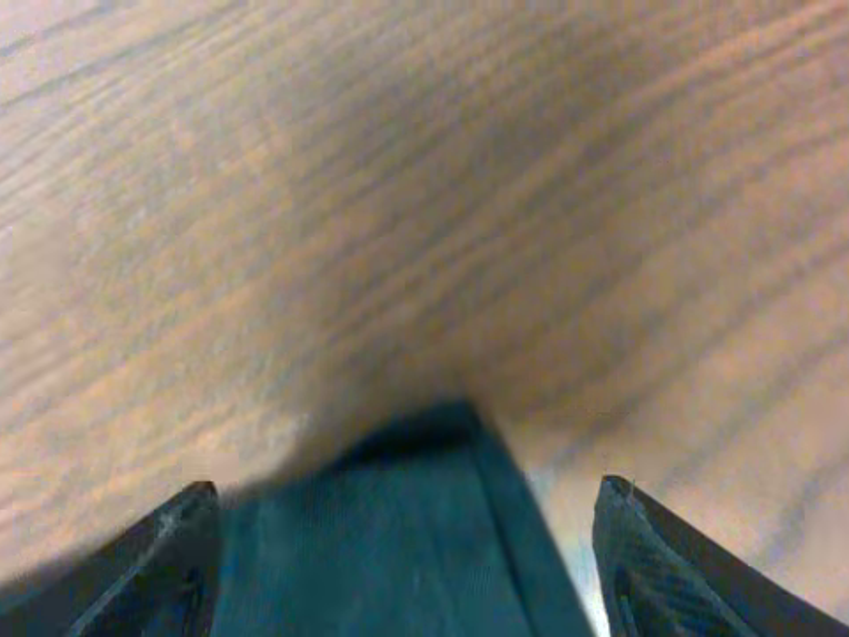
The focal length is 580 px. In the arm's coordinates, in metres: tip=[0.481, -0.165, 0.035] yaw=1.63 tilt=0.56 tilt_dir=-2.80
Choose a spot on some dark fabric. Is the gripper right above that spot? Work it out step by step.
Dark fabric: pixel (398, 547)
Spot straight below the gripper: (432, 483)
Gap right in the image ≈ -0.009 m
Gap up in the image ≈ -0.015 m
Image right, in the arm's axes = (cos(yaw), sin(yaw)) = (cos(1.63), sin(1.63)) = (-0.059, 0.998)
Image up, in the arm's axes = (-sin(yaw), cos(yaw)) = (-0.998, -0.059)
Move = gap right × image right + gap up × image up = -0.009 × (-0.059, 0.998) + (-0.015) × (-0.998, -0.059) = (0.016, -0.008) m
Target = tip + move = (0.481, -0.165) + (0.016, -0.008) = (0.497, -0.173) m
Length of the move = √(0.016² + (-0.008)²) = 0.018 m
Lined up (within 0.02 m)? 0.018 < 0.02, so yes
